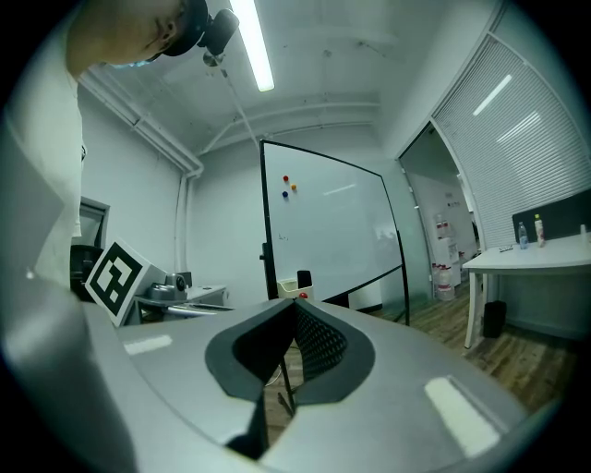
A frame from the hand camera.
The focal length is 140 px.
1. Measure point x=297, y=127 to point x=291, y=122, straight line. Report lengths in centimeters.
15.2 cm.
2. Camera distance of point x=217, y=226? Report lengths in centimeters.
214.7 cm.
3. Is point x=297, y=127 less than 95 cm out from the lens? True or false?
False.
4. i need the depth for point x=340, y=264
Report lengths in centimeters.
74.3 cm.
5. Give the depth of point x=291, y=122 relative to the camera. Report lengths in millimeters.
2168 mm.
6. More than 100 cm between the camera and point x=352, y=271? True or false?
False.
